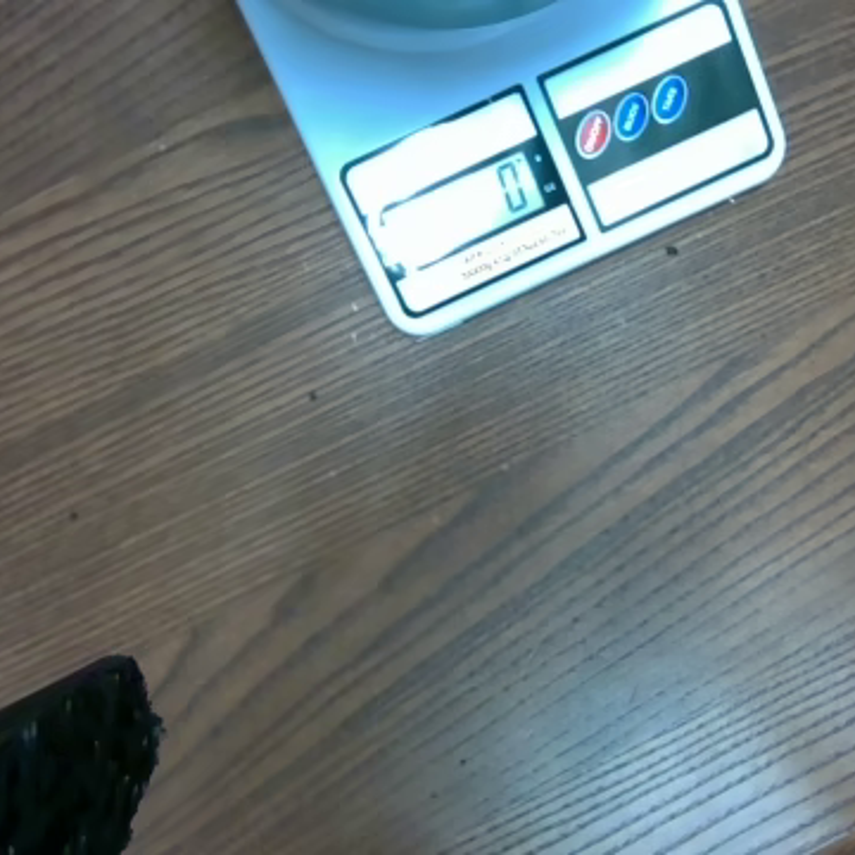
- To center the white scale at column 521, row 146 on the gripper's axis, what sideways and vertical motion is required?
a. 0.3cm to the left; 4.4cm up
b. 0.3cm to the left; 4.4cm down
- a
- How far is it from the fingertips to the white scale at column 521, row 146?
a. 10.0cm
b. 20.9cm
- b
